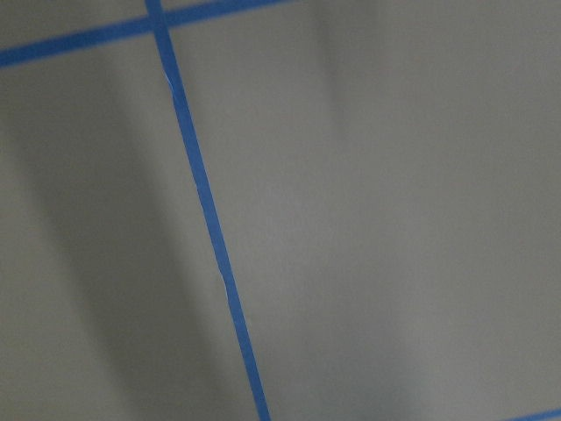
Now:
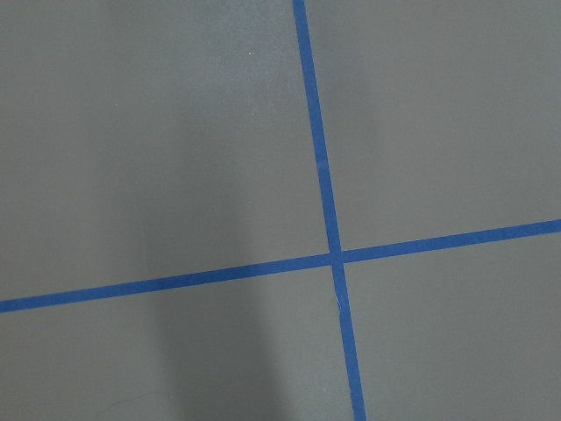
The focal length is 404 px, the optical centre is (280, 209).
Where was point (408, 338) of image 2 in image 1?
[269, 167]
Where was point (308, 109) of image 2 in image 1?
out of view
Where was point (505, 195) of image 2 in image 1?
out of view
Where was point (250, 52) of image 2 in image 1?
out of view
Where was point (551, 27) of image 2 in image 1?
out of view
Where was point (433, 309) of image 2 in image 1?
[296, 133]
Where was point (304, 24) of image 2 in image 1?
out of view
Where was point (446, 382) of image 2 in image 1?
[311, 211]
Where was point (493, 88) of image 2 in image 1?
out of view
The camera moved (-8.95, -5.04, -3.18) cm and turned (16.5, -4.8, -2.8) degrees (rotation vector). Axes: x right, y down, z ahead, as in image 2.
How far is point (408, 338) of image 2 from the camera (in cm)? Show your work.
Match in image 1: (269, 167)
Lens distortion: small
Without the rotation = (269, 167) rotated by (-16.5, 4.8, 2.8) degrees = (302, 285)
Shift in x = 302 − 408 = -106 px
Pixels from centre = 302 − 280 = 22 px
Depth = (focal length × move right − pixels from centre × move ahead) / shift = (404 × (-8.95) − 22 × (-3.18)) / (-106) = (-3615.8 − (-69.96)) / (-106) = -3545.84 / (-106) = 33.5 cm
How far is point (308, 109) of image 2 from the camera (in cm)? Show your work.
Match in image 1: out of view, so can't triangulate
Depth by eye ≈ 34.1 cm
